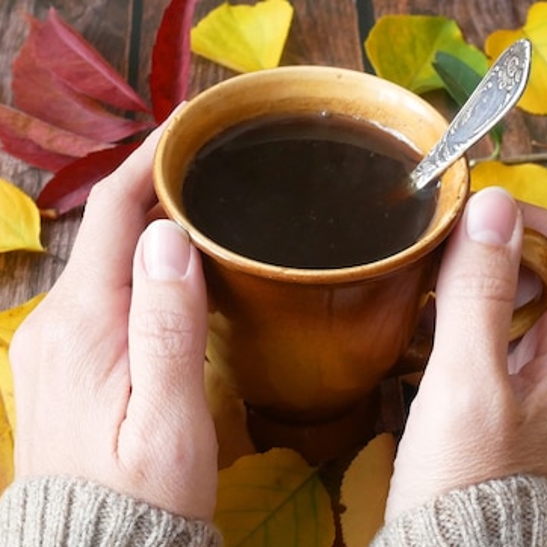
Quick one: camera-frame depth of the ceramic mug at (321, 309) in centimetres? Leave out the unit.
36.8
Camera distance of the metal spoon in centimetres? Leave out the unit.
37.6
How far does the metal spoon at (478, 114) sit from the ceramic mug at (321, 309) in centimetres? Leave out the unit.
6.6
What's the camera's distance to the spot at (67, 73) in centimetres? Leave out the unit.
52.1
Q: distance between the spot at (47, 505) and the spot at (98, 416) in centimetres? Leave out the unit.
2.7
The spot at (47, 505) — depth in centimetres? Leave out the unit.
37.1
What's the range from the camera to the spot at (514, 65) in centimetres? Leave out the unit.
37.2
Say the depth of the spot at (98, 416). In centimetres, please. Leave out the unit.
37.8
